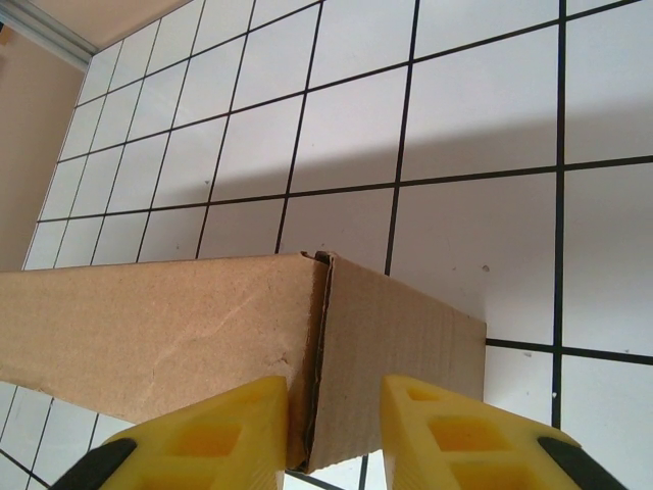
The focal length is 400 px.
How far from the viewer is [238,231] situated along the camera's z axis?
35.9 cm

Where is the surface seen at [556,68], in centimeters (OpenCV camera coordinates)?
(13.9, -10.9, 24.1)

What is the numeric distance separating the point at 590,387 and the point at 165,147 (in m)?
0.457

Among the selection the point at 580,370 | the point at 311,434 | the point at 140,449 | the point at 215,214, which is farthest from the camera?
the point at 215,214

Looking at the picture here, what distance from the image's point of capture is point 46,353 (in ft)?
0.525

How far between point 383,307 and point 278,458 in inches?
2.13

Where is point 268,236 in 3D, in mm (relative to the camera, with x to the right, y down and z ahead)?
(-48, -11, 336)

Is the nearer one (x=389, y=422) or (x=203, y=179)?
(x=389, y=422)

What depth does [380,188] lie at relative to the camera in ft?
0.946

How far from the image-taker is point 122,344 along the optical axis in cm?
13.2

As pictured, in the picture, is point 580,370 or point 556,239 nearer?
point 580,370

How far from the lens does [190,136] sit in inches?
17.52

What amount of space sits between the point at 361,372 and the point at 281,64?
357 mm

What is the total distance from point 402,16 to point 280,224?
0.633ft

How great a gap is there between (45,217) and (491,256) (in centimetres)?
64.8

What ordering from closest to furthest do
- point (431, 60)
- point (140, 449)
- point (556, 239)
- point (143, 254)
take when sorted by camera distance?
point (140, 449)
point (556, 239)
point (431, 60)
point (143, 254)

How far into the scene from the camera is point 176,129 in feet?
1.533

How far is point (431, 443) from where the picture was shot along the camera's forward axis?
0.063 m

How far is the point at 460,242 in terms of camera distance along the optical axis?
245mm

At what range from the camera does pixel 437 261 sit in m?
0.250

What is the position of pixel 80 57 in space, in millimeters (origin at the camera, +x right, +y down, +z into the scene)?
(-442, -344, 716)

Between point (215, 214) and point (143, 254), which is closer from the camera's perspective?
point (215, 214)

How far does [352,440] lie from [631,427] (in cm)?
15.4
